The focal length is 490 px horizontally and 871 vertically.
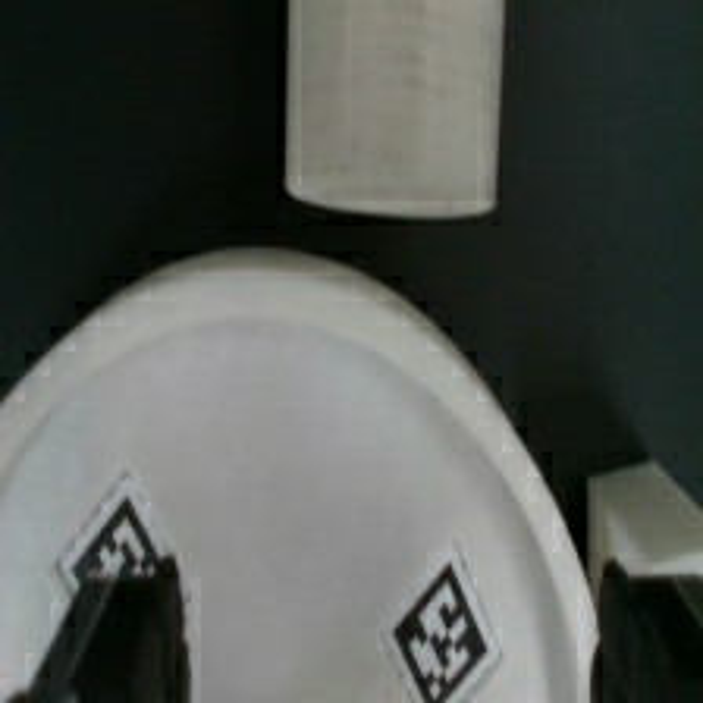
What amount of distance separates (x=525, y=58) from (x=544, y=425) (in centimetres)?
5.7

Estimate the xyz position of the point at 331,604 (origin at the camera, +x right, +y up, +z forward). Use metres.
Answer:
(-0.007, -0.041, 0.140)

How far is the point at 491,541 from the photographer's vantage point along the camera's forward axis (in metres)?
0.14

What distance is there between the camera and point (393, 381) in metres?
0.13

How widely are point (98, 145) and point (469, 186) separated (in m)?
0.09

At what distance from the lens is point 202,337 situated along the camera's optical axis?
4.97 inches

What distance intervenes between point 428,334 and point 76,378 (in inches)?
3.24

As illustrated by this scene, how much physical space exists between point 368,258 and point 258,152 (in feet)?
0.11

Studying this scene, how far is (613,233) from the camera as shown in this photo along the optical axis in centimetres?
13.6

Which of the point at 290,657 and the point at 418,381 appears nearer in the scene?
the point at 418,381

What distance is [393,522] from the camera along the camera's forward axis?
5.44 inches

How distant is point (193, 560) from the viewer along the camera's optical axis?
135mm

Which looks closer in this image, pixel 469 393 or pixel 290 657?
pixel 469 393

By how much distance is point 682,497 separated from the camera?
0.13m

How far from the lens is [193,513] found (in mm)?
133

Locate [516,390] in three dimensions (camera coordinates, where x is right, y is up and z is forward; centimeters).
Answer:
(4.5, -0.7, 14.0)

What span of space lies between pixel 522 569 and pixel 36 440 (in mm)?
131

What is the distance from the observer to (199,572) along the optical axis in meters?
0.14

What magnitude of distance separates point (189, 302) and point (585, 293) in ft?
0.34

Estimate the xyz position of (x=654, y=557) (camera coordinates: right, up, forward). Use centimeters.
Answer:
(7.1, -2.8, 11.8)
